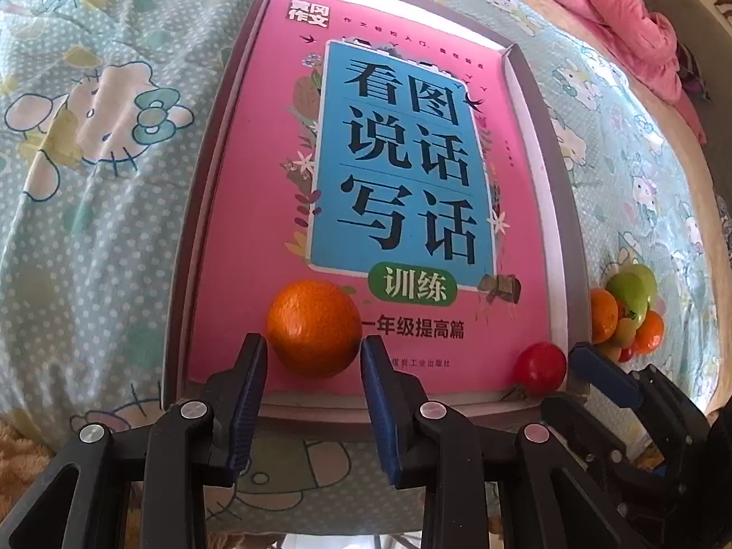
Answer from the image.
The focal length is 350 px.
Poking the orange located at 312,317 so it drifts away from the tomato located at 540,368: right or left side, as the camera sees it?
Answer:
Right
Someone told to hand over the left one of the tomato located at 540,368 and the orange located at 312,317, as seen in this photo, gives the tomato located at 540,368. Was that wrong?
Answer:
Yes
